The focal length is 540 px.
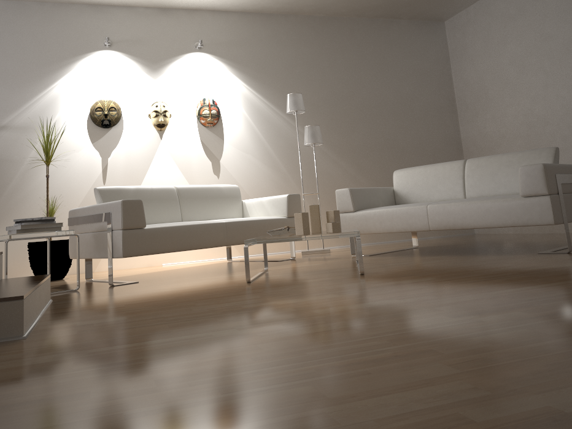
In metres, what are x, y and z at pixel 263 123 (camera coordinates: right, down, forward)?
(-0.25, -1.03, 6.05)

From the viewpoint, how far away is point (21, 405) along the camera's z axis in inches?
48.2

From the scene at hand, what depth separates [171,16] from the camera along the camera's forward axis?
5.74m

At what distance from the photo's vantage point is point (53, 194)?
5311 millimetres

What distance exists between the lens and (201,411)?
1.10 meters

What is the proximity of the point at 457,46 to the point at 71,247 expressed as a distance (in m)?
5.21

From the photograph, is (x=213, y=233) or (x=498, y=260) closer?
(x=498, y=260)

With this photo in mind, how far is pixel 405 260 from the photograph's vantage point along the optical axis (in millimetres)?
3958

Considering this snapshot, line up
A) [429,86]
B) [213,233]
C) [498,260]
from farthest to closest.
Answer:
[429,86] > [213,233] > [498,260]

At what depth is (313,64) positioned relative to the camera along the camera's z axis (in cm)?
628

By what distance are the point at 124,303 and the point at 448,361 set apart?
1.92 metres

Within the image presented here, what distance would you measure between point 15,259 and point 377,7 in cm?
480

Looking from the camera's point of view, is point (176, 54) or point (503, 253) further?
point (176, 54)

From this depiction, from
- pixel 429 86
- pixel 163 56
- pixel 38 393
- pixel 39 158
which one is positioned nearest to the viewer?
pixel 38 393

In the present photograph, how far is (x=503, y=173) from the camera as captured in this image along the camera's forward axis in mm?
4275

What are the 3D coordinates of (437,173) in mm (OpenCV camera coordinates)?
(1317, -354, 4713)

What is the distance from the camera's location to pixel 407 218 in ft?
13.8

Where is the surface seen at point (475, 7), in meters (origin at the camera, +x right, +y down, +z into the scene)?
(2.34, -2.53, 6.35)

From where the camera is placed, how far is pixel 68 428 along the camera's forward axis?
41.9 inches

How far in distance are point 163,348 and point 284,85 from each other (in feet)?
16.0

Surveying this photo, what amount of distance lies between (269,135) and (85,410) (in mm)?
5077

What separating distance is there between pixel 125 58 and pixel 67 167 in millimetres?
1302

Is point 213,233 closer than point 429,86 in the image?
Yes
